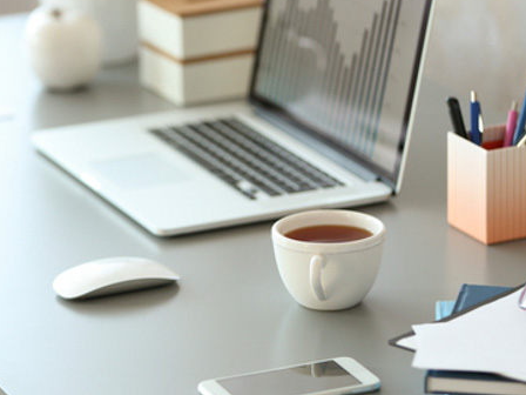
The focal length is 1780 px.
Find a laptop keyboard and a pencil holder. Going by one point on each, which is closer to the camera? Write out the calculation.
Laptop keyboard: pixel (244, 158), depth ≈ 181.4 cm
Pencil holder: pixel (500, 188), depth ≈ 157.6 cm
Compare the depths: 157.6 < 181.4
Closer to the camera: pencil holder
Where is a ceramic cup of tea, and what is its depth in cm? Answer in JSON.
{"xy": [328, 256], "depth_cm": 145.7}
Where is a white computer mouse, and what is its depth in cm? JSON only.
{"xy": [112, 278], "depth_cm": 151.6}
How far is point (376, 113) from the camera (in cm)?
175.7
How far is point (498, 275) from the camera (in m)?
1.532
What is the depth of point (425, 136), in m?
1.860
